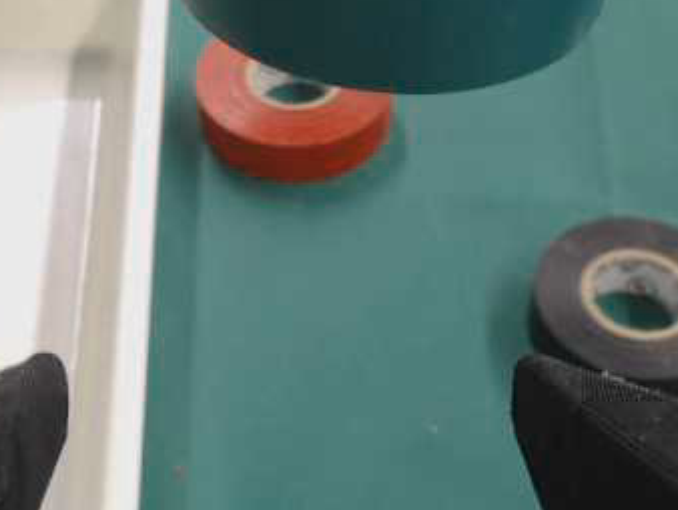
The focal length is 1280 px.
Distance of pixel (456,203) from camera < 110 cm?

yep

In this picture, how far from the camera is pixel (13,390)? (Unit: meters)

Roughly 0.143 m.

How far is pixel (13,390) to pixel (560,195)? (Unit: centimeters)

35.0 cm

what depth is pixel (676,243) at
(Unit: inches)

It's about 17.0 in away.

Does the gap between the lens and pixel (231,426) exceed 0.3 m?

yep

